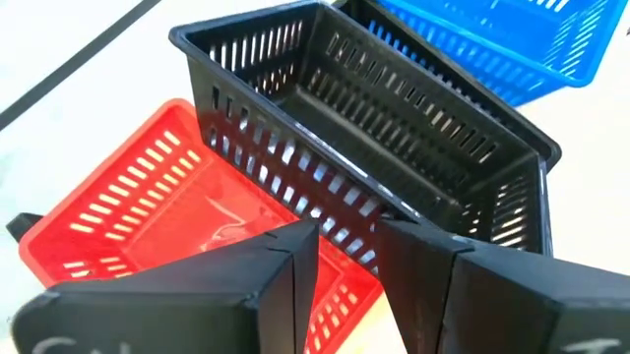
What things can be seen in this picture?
Red, black and blue slotted baskets, two dark gripper jaws, a pale surface and a dark strip are in view.

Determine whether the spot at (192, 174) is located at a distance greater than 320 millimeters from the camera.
No.

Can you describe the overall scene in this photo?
Several slotted plastic baskets in different colours rest on a bright, pale surface. The dark jaws of a gripper reach in from the bottom edge, and a dark strip crosses the upper left corner.

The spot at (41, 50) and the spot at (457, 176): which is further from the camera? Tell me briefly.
The spot at (41, 50) is the more distant one.

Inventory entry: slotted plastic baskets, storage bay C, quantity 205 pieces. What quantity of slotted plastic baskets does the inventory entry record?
205 pieces

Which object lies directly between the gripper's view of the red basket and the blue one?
A black basket sits between the red basket and the blue one.

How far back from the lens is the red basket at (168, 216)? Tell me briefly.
That's 224 millimeters.

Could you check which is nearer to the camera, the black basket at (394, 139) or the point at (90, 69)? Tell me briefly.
The closer one is the black basket.

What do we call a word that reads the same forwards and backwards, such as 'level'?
A word that reads the same in both directions is called a palindrome.

